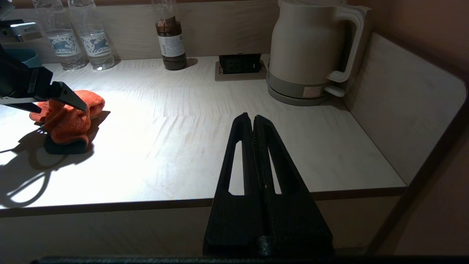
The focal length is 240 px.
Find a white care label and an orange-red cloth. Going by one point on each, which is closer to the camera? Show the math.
White care label: pixel (171, 45), depth: about 61.1 cm
Orange-red cloth: pixel (66, 120), depth: about 39.7 cm
Depths: 39.7 < 61.1
Closer to the camera: orange-red cloth
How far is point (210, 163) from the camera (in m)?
0.375
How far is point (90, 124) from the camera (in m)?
0.462
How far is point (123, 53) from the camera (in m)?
0.712
